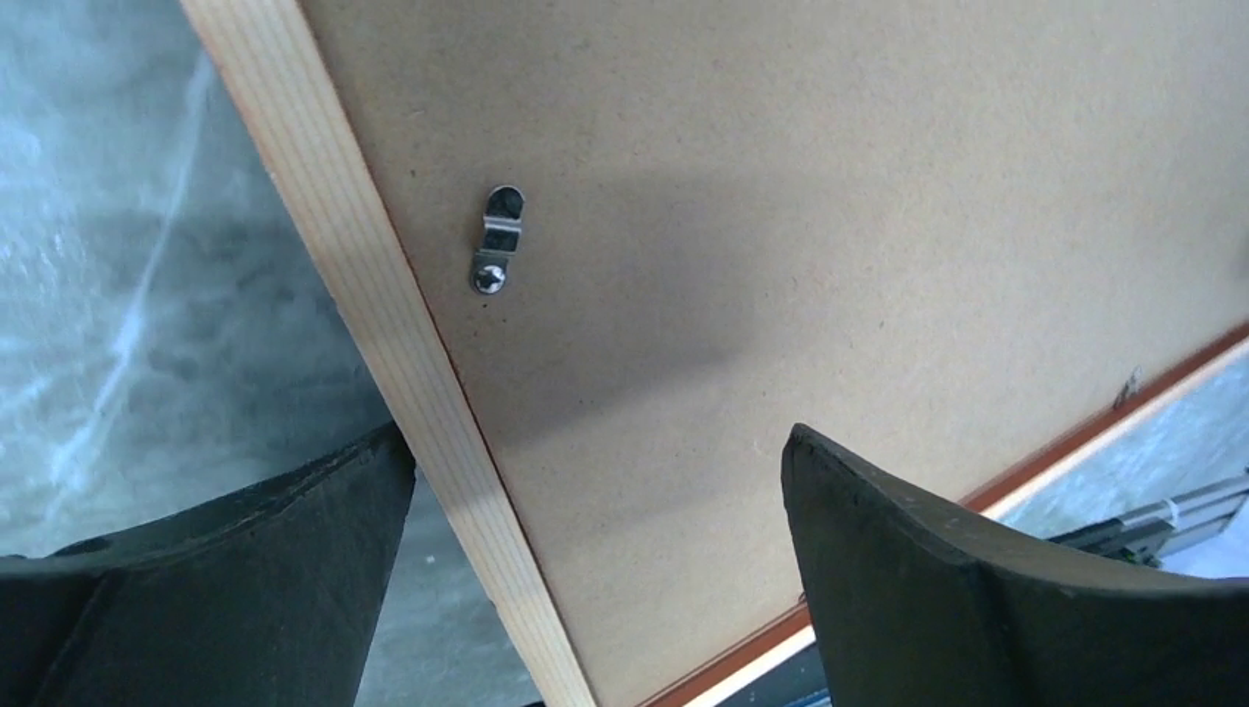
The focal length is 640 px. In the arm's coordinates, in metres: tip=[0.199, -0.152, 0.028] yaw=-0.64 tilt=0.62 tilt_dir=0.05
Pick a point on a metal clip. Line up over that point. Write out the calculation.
Metal clip: at (505, 205)
Where the gripper would land: (564, 395)
Offset right in the image ≈ -0.012 m
Offset up in the image ≈ 0.052 m
Image right, in the arm's axes = (cos(yaw), sin(yaw)) = (cos(-0.64), sin(-0.64)) = (0.802, -0.597)
Image up, in the arm's axes = (-sin(yaw), cos(yaw)) = (0.597, 0.802)
Move = offset right * image right + offset up * image up = -0.012 * (0.802, -0.597) + 0.052 * (0.597, 0.802) = (0.021, 0.049) m
Target = tip + move = (0.199, -0.152) + (0.021, 0.049) = (0.220, -0.103) m
Distance to move = sqrt(0.021^2 + 0.049^2) = 0.053 m
Lined up before the move (within 0.02 m)? 0.053 >= 0.02, so no
